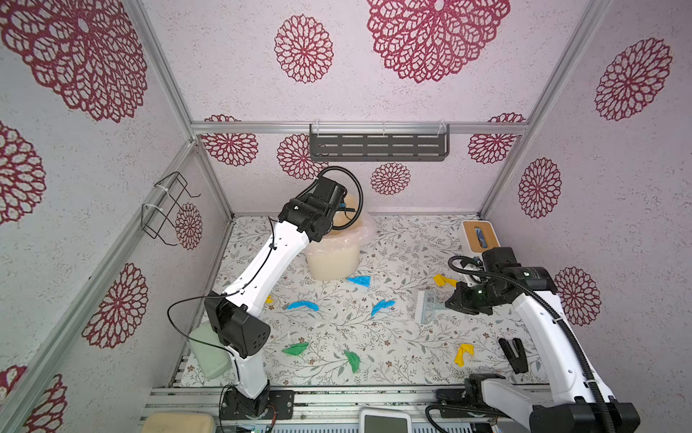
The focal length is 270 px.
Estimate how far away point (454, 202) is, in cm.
125.4
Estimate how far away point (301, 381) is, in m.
0.801
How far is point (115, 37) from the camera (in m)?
0.649
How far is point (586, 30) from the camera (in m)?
0.724
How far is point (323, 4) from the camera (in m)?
0.699
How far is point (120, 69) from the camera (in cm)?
66.3
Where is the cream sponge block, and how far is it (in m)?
(202, 422), 0.696 m
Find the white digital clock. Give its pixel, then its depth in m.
(372, 420), 0.697 m
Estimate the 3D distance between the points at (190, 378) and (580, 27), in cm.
148.7
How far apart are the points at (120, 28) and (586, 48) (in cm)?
123.1
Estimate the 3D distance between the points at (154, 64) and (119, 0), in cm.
13.9
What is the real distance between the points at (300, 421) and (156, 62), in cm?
108.3
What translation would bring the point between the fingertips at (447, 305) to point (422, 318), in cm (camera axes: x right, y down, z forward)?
-4.9, 6.1, 7.6
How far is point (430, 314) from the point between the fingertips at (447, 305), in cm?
19.5
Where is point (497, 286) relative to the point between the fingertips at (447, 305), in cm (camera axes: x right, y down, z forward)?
2.5, -8.8, -20.3
